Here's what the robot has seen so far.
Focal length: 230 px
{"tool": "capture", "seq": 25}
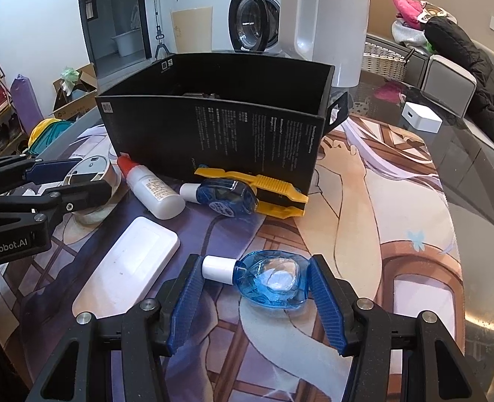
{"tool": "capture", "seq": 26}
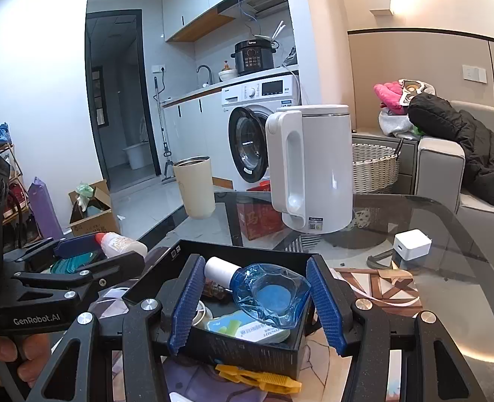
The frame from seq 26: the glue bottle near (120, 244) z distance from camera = 6.1 in.
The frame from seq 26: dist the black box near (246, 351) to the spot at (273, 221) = 12.9 in.
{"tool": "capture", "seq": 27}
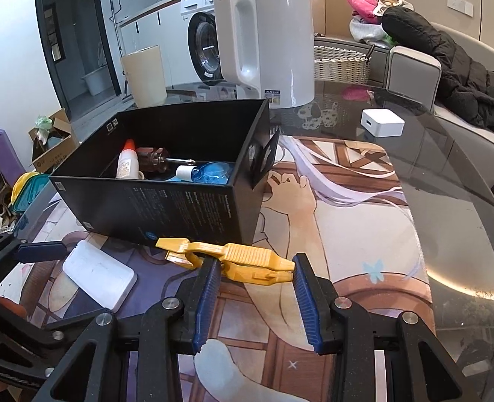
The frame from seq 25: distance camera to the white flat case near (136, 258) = 5.0 in.
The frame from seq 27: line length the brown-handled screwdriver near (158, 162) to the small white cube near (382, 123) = 11.1 in.
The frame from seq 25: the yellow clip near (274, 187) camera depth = 5.3 in.
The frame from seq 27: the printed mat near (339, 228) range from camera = 6.8 in.
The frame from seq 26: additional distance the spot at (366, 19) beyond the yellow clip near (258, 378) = 35.5 in.
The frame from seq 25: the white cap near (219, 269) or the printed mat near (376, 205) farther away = The printed mat.
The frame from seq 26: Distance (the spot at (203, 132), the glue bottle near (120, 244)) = 74.9 in.
